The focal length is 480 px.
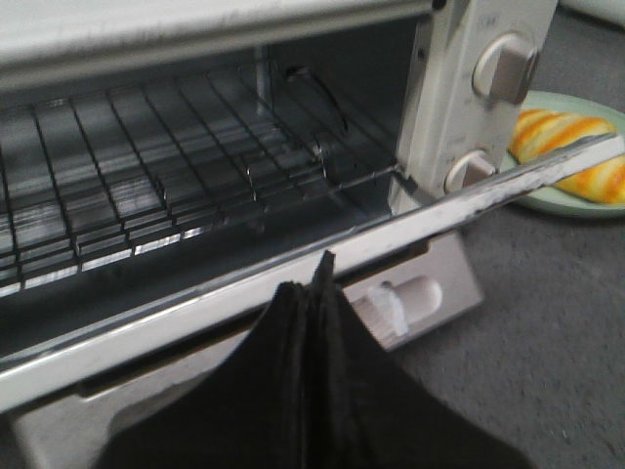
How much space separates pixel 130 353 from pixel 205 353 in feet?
0.17

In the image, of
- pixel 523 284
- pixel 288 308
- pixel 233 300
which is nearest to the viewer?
pixel 288 308

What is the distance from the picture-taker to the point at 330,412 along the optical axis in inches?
2.88

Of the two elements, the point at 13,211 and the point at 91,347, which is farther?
the point at 13,211

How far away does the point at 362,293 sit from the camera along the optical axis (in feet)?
0.91

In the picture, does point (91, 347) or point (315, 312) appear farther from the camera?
point (91, 347)

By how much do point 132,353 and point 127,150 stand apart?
25.6cm

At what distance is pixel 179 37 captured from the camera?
0.535ft

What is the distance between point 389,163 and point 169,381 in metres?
0.20

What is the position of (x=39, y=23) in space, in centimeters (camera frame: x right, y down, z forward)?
(-8.3, -5.7, 14.6)

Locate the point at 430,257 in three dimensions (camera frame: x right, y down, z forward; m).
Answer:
(0.071, 0.027, 0.291)

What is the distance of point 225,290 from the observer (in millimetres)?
191

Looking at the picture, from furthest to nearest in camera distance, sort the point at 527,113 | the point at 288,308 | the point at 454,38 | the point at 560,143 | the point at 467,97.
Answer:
1. the point at 527,113
2. the point at 560,143
3. the point at 467,97
4. the point at 454,38
5. the point at 288,308

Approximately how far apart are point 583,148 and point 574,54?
45.9 centimetres

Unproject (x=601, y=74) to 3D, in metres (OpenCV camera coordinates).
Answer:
(0.346, -0.166, 0.580)

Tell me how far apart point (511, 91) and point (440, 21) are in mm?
59

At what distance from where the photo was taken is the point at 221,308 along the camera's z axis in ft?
0.63

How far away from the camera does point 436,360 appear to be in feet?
0.94

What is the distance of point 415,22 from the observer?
0.854ft

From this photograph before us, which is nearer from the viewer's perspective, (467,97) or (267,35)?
(267,35)

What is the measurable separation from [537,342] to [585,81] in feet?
1.31

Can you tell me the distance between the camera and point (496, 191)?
0.758ft

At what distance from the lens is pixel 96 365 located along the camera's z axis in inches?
6.89
